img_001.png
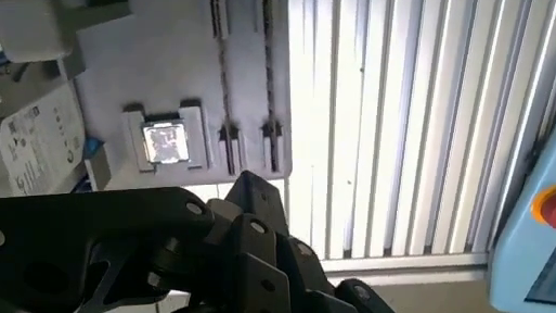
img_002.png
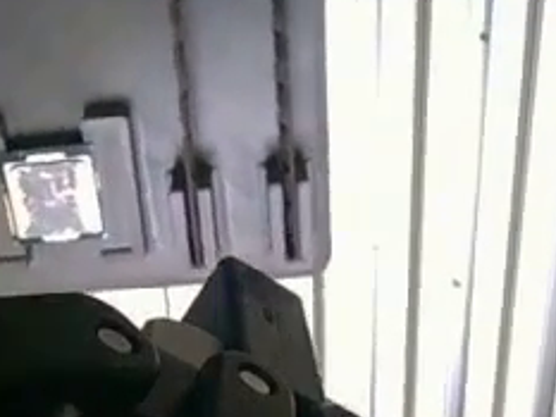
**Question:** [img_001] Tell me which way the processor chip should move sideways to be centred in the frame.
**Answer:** Right.

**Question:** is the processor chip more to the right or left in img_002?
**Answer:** Left.

